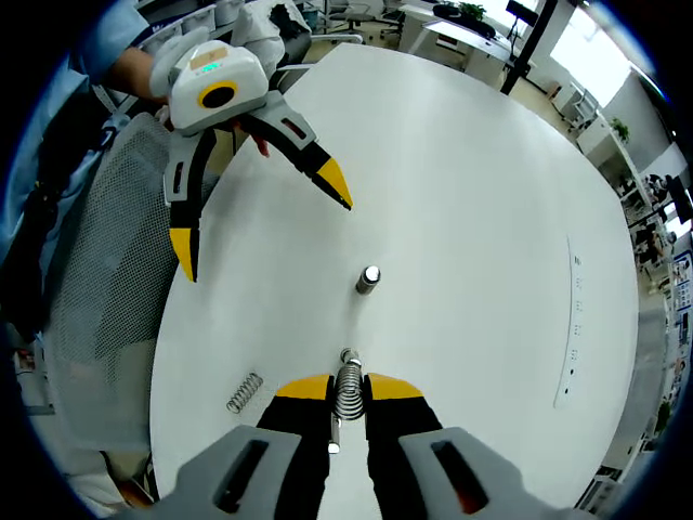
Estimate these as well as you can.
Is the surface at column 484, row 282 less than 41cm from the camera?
Yes
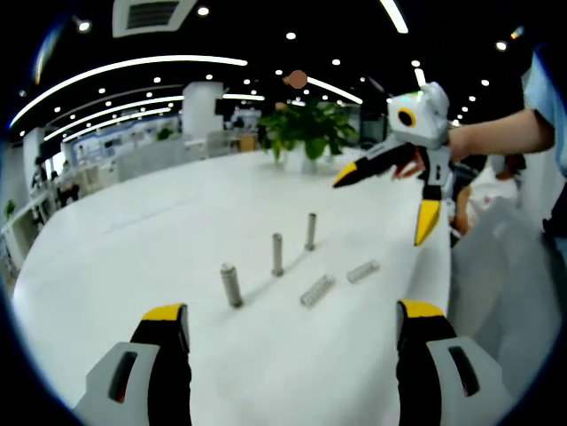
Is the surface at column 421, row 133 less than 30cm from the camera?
Yes
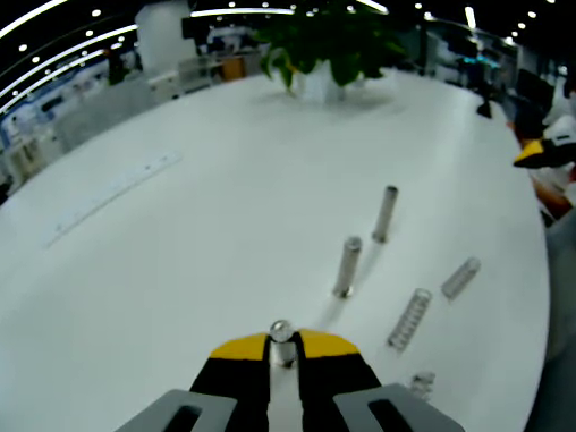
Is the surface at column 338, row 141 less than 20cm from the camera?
No
